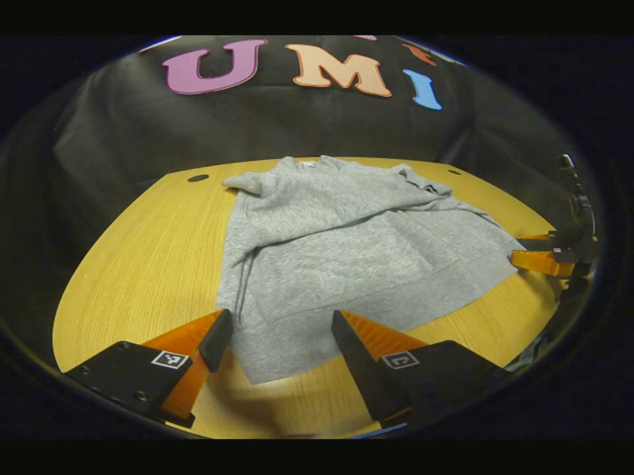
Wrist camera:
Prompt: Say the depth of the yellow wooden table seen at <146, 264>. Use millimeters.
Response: 193

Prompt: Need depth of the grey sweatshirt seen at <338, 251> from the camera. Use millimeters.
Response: 234

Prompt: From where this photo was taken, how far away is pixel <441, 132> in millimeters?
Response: 713

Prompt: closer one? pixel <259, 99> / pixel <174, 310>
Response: pixel <174, 310>

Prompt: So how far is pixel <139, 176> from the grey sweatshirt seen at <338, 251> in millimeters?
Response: 746

